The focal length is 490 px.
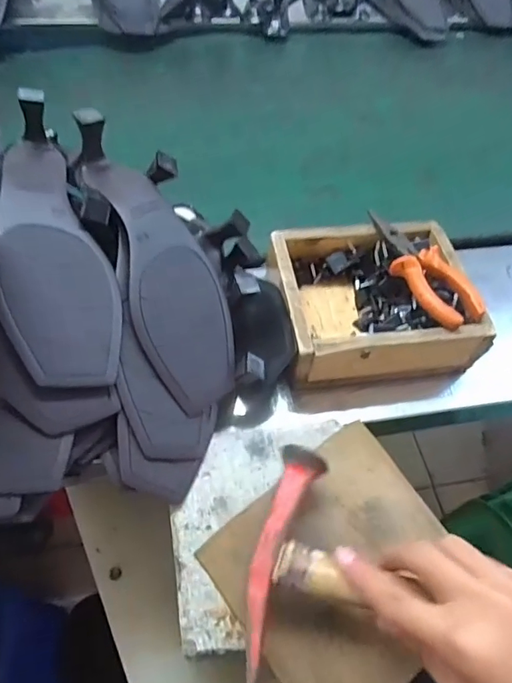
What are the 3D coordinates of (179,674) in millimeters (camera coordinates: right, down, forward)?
(-70, 304, 449)

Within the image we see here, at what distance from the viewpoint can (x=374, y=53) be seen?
86.8cm

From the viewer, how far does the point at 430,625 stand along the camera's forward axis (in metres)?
0.248

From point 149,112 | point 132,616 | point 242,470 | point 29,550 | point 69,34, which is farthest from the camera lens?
point 29,550

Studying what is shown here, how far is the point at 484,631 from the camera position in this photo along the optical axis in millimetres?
236

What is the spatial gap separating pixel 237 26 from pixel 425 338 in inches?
29.67

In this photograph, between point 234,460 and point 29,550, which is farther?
point 29,550

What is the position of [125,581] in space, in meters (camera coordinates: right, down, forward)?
(-0.124, 0.229, 0.469)

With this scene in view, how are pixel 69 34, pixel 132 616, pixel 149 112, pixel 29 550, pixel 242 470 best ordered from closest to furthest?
pixel 242 470, pixel 132 616, pixel 149 112, pixel 69 34, pixel 29 550

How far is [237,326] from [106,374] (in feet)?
0.453

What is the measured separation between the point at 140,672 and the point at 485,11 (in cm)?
118.4

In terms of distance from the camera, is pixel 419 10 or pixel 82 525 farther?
pixel 419 10

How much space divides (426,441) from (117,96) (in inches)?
42.41

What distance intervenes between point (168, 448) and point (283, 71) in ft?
2.327

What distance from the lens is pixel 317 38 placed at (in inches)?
34.63

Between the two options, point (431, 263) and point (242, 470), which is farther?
point (431, 263)

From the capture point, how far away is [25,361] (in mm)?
322

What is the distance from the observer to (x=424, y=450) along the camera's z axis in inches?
51.19

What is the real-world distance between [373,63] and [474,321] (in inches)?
24.33

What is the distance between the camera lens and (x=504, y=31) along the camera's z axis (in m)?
0.941

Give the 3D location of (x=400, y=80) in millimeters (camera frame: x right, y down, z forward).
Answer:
(243, -438, 824)

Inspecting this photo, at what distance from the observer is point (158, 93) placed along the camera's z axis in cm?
80.7

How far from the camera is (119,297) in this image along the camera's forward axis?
36.5 cm
